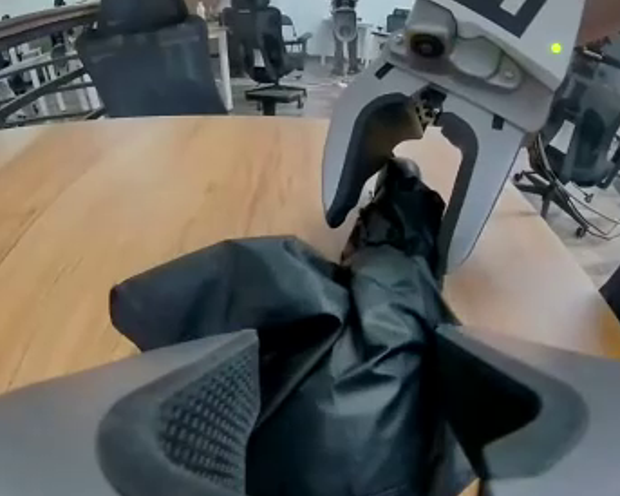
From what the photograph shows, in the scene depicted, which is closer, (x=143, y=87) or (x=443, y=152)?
(x=443, y=152)

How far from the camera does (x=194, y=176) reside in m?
0.279

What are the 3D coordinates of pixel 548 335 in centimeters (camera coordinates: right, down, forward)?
(16.1, 6.9, 14.7)

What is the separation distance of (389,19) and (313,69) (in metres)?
1.526

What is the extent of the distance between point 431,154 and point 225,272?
1.020ft

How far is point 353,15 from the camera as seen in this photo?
2614mm

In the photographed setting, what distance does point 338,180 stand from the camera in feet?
0.537

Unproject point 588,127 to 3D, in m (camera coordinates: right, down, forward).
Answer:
(1.281, -0.509, 0.788)

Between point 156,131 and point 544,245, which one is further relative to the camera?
point 156,131

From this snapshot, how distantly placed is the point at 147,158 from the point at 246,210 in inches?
6.97

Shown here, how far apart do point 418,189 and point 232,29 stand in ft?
7.853

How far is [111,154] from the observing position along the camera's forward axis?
0.315 m

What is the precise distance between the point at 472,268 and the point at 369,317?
14.2cm

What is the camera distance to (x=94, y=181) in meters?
0.271

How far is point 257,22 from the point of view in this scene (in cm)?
161.3

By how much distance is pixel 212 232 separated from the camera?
223 mm

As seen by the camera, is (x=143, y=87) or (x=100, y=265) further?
(x=143, y=87)

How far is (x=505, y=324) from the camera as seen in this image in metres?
0.157

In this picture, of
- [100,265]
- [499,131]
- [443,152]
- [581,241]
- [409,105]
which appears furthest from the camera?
[581,241]

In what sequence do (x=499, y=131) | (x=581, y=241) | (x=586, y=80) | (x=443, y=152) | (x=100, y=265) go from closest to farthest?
(x=499, y=131), (x=100, y=265), (x=443, y=152), (x=586, y=80), (x=581, y=241)

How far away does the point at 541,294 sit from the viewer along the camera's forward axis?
16.9cm

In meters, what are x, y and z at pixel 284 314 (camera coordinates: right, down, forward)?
(-0.009, 0.024, 0.099)

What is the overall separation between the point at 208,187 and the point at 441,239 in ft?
0.734
